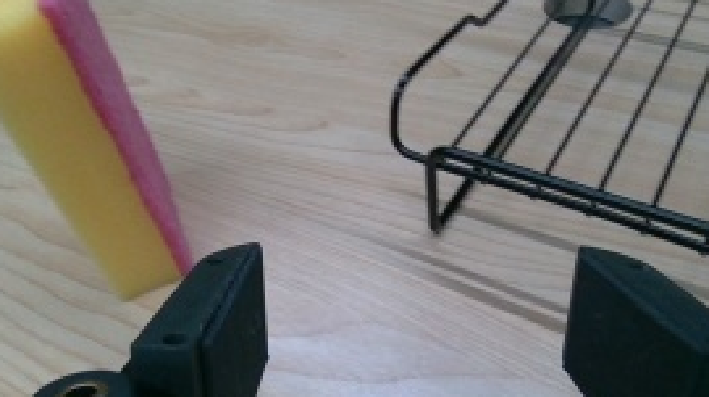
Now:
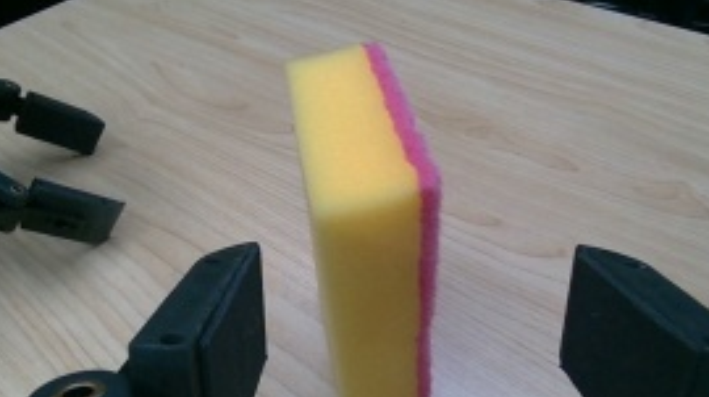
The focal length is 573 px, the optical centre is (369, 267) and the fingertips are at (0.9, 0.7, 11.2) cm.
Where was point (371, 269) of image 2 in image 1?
[37, 101]
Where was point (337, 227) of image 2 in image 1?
out of view
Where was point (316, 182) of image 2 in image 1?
out of view
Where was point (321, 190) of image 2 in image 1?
out of view
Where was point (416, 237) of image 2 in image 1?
[64, 61]
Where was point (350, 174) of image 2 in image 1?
out of view
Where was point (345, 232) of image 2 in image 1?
out of view
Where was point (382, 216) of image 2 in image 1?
[14, 39]
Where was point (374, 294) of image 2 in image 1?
[55, 129]
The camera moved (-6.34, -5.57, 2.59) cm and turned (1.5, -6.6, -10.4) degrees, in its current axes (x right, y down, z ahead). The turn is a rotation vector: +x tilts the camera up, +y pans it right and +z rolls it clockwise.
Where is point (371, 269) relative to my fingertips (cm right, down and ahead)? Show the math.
In image 1: (37, 101)
Lens distortion: small
Corrected for the turn = (37, 101) rotated by (-1.5, 6.6, 10.4) degrees = (153, 78)
Parallax in x = 153 - 371 = -218 px
Pixels from centre = 153 - 369 = -216 px
Depth = (focal length × move right - pixels from centre × move ahead) / parallax = (573 × (-6.34) - (-216) × 2.59) / (-218) = (-3632.82 - (-559.44)) / (-218) = -3073.38 / (-218) = 14.1 cm
Right of the camera = (x - centre x) × depth / focal length = (371 - 369) × 14.1 / 573 = 0.0 cm
Down from the camera = (y - centre y) × depth / focal length = (269 - 267) × 14.1 / 573 = 0.0 cm
Offset = (right, down, depth) - fingertips = (0.0, 0.0, 14.1) - (0.9, 0.7, 11.2) = (-0.9, -0.7, 2.9) cm
Between the fingers? no
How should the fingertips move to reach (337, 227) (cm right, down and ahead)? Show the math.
In image 1: out of view, so can't triangulate
Estimated depth ≈ 12.8 cm
Right of the camera = (x - centre x) × depth / focal length = (337 - 369) × 12.8 / 573 = -0.7 cm
Down from the camera = (y - centre y) × depth / focal length = (227 - 267) × 12.8 / 573 = -0.9 cm
Offset = (right, down, depth) - fingertips = (-0.7, -0.9, 12.8) - (0.9, 0.7, 11.2) = (-1.6, -1.6, 1.6) cm
Between the fingers? no
